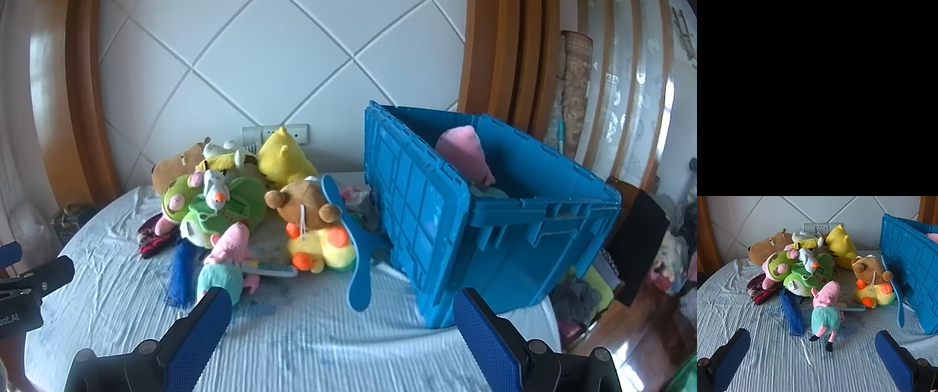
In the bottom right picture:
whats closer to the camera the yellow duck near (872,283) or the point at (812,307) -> yellow duck near (872,283)
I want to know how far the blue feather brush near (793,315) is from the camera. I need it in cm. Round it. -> 50
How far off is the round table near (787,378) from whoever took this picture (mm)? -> 370
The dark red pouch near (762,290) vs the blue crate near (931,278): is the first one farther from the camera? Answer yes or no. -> yes
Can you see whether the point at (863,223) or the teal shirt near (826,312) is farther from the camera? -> point at (863,223)
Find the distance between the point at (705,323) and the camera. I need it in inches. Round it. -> 19
